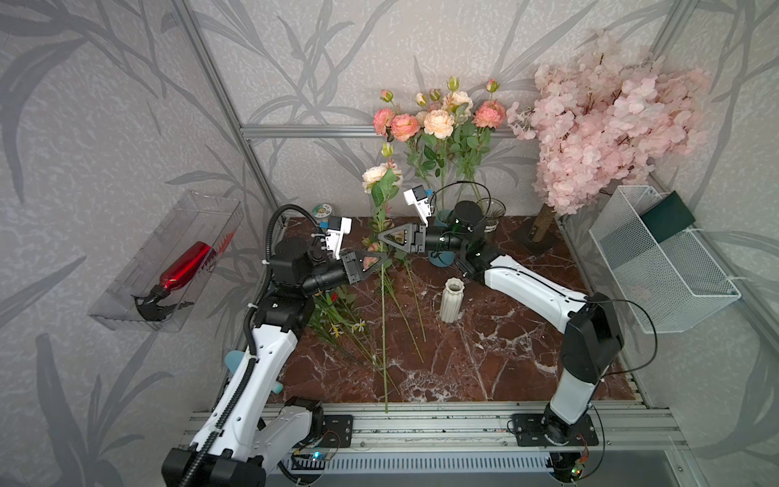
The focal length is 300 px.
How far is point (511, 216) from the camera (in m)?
1.252
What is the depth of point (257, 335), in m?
0.483
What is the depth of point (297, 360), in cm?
87.1
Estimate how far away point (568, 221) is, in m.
1.248
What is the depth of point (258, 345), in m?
0.471
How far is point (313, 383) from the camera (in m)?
0.830
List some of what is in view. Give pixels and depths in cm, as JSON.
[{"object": "small white yellow flowers", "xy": [333, 331], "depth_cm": 85.4}]
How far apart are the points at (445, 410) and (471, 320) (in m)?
0.271
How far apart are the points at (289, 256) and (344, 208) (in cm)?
75.8
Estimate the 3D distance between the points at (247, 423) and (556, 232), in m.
1.157
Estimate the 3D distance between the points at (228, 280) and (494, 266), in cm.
81.3
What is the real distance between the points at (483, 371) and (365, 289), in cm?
45.0
